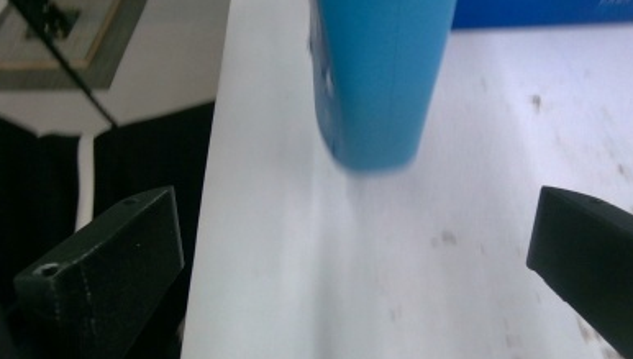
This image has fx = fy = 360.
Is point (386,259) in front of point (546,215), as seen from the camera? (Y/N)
N

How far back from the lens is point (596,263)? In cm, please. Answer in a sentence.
From where the picture was taken, point (596,263) is about 7.5 centimeters away.

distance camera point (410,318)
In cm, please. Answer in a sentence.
From the lens, point (410,318) is about 20.3 centimeters away.

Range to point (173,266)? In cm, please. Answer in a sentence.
From where the picture was taken, point (173,266) is about 9.0 centimeters away.

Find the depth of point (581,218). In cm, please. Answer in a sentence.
From the viewpoint of this photo, point (581,218) is 7.8 centimeters away.

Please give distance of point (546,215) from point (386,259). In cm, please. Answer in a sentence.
The Euclidean distance from point (546,215) to point (386,259) measures 13.9 centimeters.

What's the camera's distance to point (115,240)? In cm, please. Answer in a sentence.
The depth of point (115,240) is 6.8 centimeters.

